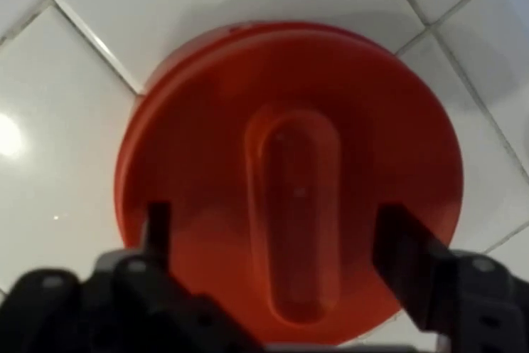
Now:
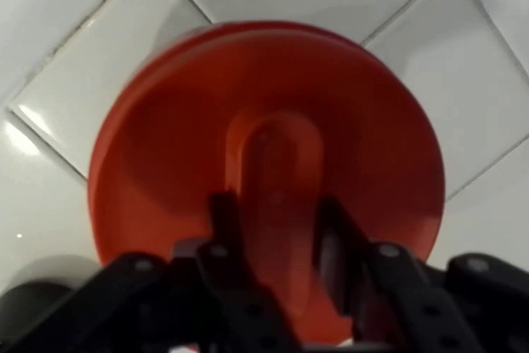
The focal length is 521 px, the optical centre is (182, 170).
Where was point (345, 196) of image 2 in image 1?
moved
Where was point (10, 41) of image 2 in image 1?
out of view
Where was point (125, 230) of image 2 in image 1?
moved
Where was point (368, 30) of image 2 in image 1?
hidden
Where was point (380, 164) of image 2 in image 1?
moved
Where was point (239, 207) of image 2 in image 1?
moved
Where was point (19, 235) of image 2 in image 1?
out of view
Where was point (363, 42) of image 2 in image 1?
hidden
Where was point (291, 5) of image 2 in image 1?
hidden
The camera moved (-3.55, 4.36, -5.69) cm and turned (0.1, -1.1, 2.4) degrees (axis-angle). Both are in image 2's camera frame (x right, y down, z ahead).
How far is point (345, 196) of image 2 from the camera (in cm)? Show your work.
Match in image 1: it moved, so can't triangulate
Depth by eye ≈ 17.1 cm
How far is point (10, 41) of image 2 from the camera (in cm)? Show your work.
Match in image 1: out of view, so can't triangulate
Depth by eye ≈ 27.3 cm
